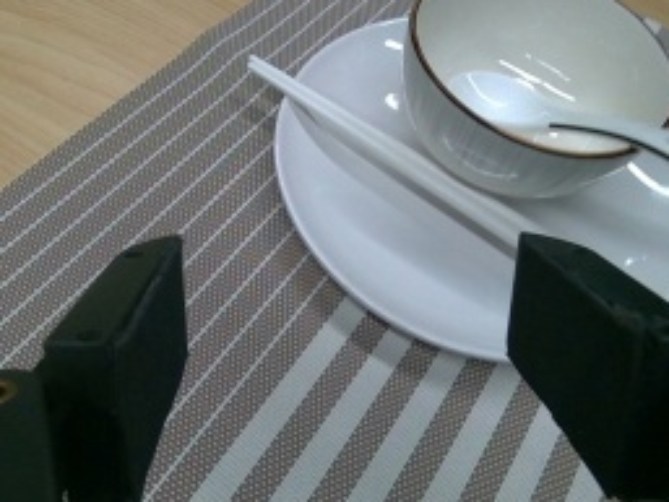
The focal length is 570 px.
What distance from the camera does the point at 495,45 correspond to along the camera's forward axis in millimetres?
284

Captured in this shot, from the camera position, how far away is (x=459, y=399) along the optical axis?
235 millimetres

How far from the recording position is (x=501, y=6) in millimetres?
276

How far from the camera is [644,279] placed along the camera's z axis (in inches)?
10.30

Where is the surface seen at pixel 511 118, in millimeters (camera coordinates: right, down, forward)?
(83, -63, 270)

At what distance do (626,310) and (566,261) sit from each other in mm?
16

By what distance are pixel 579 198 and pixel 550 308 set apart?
0.217 meters

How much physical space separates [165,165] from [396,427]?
0.158m

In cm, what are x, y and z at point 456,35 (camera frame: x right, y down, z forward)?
(5.9, -10.5, 27.6)

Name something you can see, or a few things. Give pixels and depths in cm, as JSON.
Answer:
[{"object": "bowl", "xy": [534, 66], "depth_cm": 28.5}]

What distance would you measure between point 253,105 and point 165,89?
47 mm

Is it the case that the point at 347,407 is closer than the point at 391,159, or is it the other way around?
the point at 347,407

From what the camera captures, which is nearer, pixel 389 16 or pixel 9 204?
pixel 9 204

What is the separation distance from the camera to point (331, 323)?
9.50 inches

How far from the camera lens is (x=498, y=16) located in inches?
10.95

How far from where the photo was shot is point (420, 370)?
0.238m

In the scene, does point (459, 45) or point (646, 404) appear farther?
point (459, 45)

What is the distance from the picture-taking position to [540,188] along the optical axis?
23.7 centimetres
